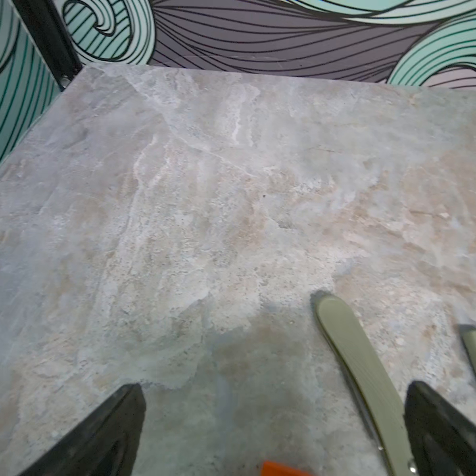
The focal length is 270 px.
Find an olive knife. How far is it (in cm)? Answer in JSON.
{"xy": [357, 362], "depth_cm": 15.2}
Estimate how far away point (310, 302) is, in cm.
17.9
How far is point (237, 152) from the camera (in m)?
0.259
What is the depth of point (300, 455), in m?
0.134
